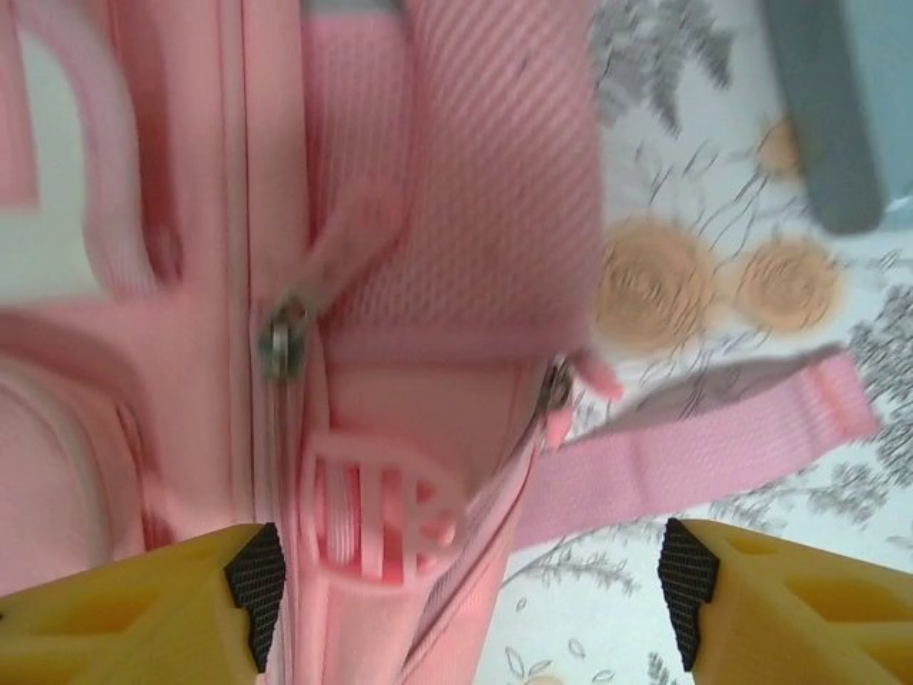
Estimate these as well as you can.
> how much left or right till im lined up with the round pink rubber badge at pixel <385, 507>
Left 1.8 cm
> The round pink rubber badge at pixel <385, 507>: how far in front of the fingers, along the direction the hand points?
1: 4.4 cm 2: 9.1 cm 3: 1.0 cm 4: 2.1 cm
4
